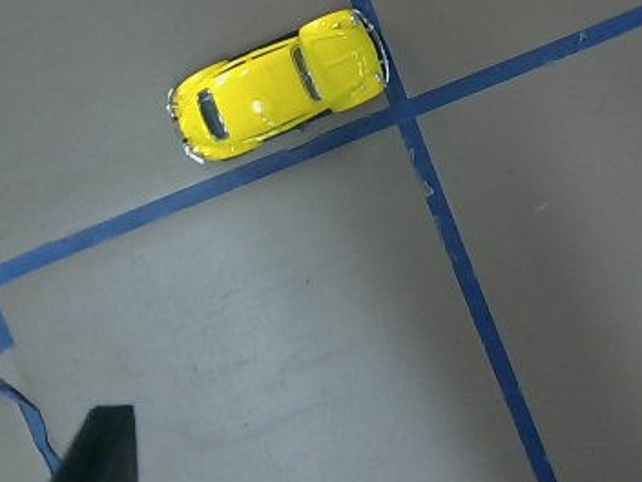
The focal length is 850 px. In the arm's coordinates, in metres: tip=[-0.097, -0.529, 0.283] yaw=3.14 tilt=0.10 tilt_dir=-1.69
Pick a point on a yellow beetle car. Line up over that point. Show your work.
Yellow beetle car: pixel (327, 68)
Going straight down, the gripper lands at: (345, 223)
Error right in the image ≈ -0.007 m
Error up in the image ≈ 0.080 m
Image right, in the arm's axes = (cos(yaw), sin(yaw)) = (cos(3.14), sin(3.14)) = (-1.000, 0.002)
Image up, in the arm's axes = (-sin(yaw), cos(yaw)) = (-0.002, -1.000)
Move = error right * image right + error up * image up = -0.007 * (-1.000, 0.002) + 0.080 * (-0.002, -1.000) = (0.007, -0.080) m
Target = tip + move = (-0.097, -0.529) + (0.007, -0.080) = (-0.090, -0.609) m
Length of the move = sqrt(0.007^2 + (-0.080)^2) = 0.080 m
Lined up before the move (within 0.02 m)? 0.080 >= 0.02, so no
